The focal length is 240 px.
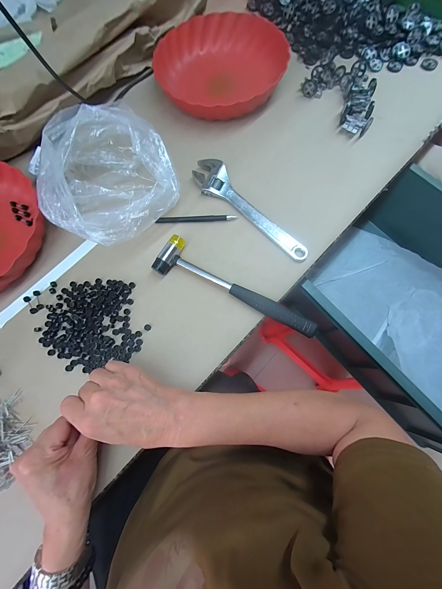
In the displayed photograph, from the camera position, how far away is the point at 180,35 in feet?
1.551

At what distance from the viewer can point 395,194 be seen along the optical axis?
0.528 m

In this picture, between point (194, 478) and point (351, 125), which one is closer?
point (194, 478)

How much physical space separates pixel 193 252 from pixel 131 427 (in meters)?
0.247

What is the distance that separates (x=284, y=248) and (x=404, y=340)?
0.396 metres

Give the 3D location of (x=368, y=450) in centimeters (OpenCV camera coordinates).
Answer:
(13.3, 14.0, 21.2)

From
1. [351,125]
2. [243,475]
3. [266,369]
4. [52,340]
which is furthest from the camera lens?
[266,369]

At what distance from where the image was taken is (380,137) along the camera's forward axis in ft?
1.365

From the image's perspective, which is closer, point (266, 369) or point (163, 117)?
point (163, 117)

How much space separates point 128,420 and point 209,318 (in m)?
0.159

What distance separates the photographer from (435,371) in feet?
1.638

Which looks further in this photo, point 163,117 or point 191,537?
point 163,117

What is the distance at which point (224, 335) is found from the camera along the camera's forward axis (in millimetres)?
335

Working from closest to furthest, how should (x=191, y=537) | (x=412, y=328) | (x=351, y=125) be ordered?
(x=191, y=537) → (x=351, y=125) → (x=412, y=328)

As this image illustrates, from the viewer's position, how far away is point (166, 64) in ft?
1.507

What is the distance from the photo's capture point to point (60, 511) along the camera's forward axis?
0.777 feet

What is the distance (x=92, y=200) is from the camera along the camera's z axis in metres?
0.388

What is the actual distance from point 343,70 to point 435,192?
0.296 m

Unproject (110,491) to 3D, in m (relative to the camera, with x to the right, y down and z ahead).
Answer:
(-0.175, 0.314, 0.374)

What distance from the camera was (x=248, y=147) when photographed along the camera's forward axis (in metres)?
0.440

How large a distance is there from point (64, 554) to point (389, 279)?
2.414 feet

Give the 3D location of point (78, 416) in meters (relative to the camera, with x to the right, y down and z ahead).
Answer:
(-0.140, 0.120, 0.231)

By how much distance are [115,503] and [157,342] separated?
26.6 centimetres
